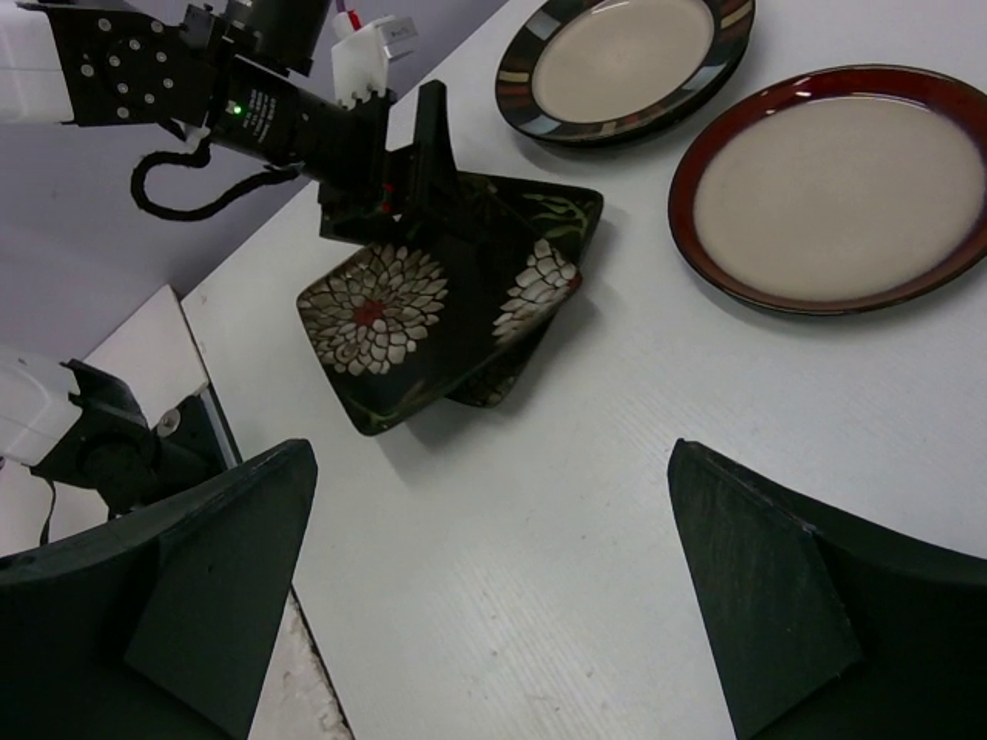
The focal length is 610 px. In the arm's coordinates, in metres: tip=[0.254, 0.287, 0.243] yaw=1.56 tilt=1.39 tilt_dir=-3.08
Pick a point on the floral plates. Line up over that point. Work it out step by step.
Floral plates: at (417, 302)
Spot straight below the gripper: (666, 600)
Gap right in the picture: about -0.151 m
Gap up in the picture: about 0.222 m
Picture right, in the arm's axes = (cos(yaw), sin(yaw)) = (cos(1.56), sin(1.56)) = (0.011, 1.000)
Picture up, in the arm's axes = (-sin(yaw), cos(yaw)) = (-1.000, 0.011)
Move = gap right * picture right + gap up * picture up = -0.151 * (0.011, 1.000) + 0.222 * (-1.000, 0.011) = (-0.224, -0.149) m
Target = tip + move = (0.254, 0.287) + (-0.224, -0.149) = (0.030, 0.138) m
Length of the move = sqrt((-0.224)^2 + (-0.149)^2) = 0.269 m
Already lined up (within 0.02 m)? 0.269 >= 0.02, so no
